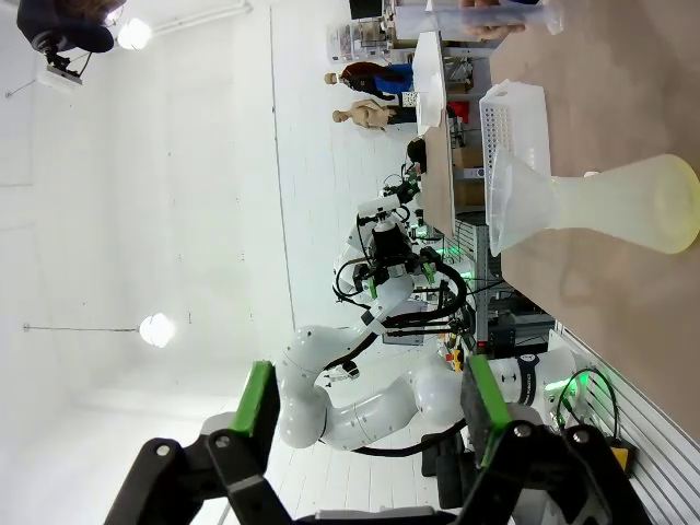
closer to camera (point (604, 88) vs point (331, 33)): point (604, 88)
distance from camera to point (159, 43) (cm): 389
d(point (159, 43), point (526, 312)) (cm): 482
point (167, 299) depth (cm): 484
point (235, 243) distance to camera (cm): 471
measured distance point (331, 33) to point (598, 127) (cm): 436
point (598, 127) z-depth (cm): 46
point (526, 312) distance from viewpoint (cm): 215
